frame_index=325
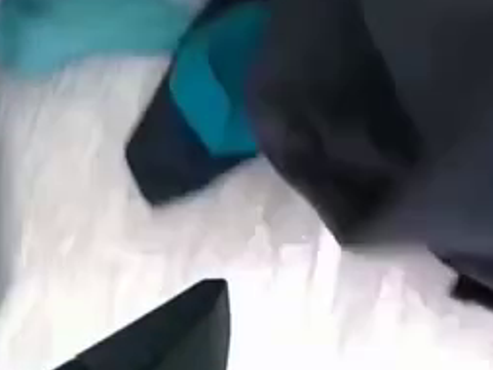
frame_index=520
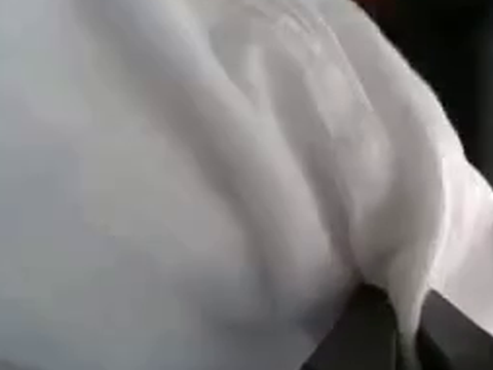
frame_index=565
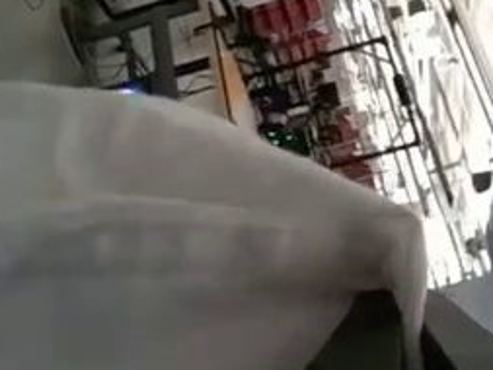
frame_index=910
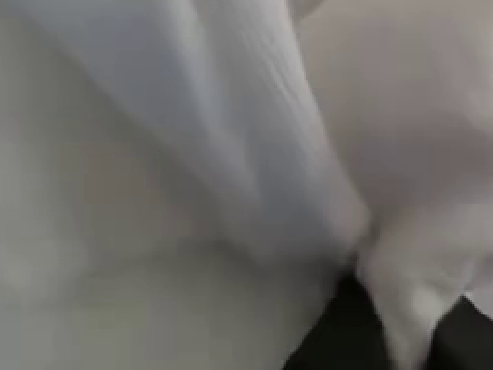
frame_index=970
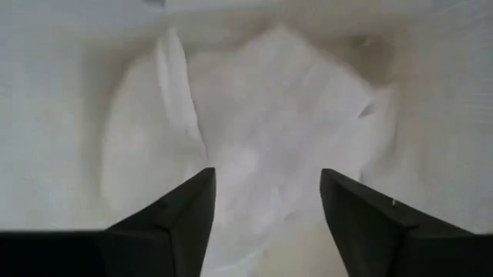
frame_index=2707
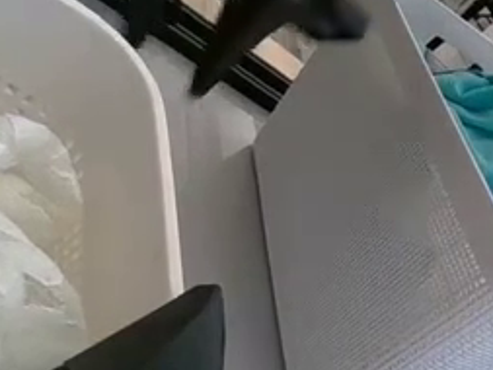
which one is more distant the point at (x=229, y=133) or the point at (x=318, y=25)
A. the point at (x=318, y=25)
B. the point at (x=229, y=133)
B
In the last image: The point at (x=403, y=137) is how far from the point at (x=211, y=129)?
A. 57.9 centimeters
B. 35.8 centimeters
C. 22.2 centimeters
C
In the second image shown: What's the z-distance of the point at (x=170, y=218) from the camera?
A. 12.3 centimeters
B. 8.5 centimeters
A
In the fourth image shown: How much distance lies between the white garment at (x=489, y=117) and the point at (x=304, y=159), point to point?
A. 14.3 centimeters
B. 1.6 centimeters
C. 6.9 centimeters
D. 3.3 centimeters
D
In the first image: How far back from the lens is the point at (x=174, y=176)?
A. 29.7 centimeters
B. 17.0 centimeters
A
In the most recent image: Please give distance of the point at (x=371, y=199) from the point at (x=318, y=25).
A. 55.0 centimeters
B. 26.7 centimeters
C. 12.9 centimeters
C
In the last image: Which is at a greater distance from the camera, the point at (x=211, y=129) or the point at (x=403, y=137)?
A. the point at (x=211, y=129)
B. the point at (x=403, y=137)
A
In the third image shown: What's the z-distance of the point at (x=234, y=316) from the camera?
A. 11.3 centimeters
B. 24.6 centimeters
A
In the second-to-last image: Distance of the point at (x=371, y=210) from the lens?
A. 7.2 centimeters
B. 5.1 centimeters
A
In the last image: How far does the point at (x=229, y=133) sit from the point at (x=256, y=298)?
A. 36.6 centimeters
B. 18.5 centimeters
B
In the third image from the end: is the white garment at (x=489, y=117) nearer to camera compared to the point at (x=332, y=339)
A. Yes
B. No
B
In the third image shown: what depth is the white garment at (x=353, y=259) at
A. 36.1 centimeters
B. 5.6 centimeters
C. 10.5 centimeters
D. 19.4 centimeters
C
